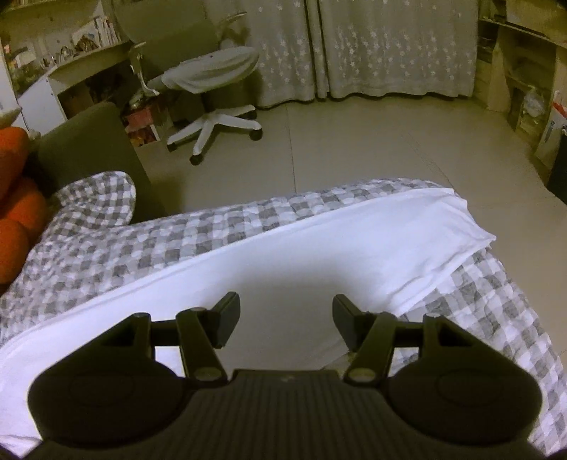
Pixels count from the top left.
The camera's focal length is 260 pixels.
### Quick one: depth of point (384, 107)? Give it in centimeters. Just the number.
137.8

### What's the z-distance of point (177, 238) from the camera? Give it in centimeters. Just the number.
26.6

### does the camera sit more than 300cm from point (127, 124)
Return a boolean.
False

### How far off is point (388, 44) from whoever took this picture? Give it in centimeters. Just the number.
117.1

### What is the true 3D distance from point (347, 190) to point (370, 141)? Give it in centimeters. Just the number.
95.0

